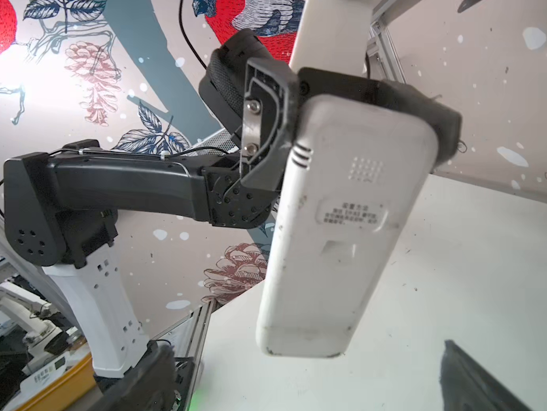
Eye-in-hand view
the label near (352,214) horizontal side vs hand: right
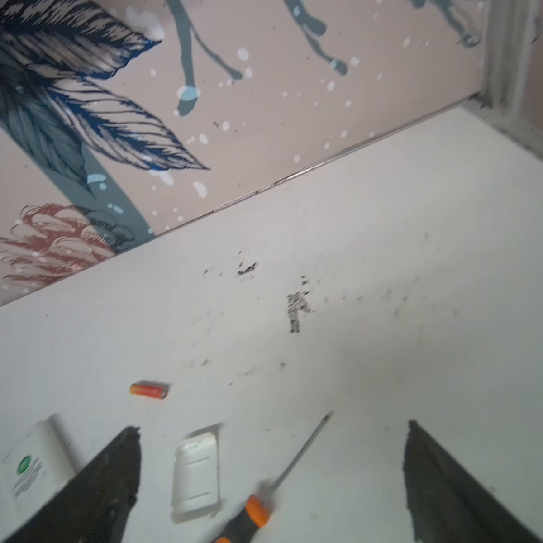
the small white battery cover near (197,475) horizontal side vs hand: left
